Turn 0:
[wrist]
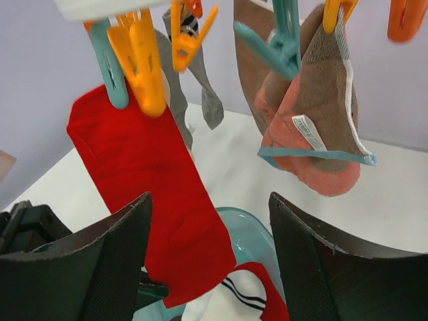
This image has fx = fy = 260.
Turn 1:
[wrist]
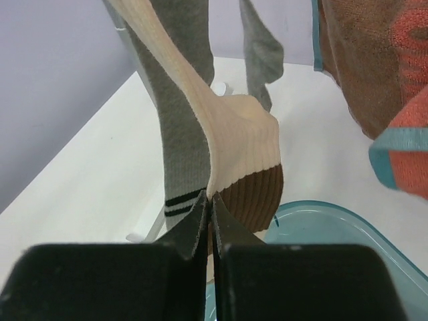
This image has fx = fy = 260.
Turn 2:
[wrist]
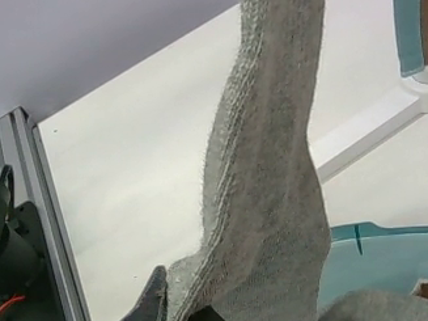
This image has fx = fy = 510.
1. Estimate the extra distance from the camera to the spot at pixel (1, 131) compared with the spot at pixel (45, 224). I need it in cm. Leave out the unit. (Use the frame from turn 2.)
16.6
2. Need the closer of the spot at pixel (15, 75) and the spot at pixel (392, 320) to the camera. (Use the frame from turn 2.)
spot at pixel (392, 320)
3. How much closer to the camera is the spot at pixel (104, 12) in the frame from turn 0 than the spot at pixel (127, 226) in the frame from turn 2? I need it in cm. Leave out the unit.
40.4
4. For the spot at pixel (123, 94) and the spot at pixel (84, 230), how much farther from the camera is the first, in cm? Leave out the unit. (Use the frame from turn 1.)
22.0
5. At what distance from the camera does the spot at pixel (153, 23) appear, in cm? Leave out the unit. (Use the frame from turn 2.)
78.8
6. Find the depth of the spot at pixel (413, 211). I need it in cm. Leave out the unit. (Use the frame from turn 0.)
50.5
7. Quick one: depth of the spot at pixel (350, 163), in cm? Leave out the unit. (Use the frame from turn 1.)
40.2
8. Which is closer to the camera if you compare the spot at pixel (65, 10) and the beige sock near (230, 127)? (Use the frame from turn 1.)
beige sock near (230, 127)
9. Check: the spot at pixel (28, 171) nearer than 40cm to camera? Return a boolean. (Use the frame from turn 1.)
false
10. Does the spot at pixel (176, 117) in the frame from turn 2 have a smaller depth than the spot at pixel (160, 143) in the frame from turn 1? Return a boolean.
false
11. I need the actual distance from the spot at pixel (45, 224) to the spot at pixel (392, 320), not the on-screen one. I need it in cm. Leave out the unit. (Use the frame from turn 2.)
39.0
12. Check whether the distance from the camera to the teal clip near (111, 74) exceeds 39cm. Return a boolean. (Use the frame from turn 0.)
false
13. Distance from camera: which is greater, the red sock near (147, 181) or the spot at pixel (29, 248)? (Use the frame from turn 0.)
red sock near (147, 181)
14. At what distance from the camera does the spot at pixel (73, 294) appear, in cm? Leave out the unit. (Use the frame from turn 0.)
6.5
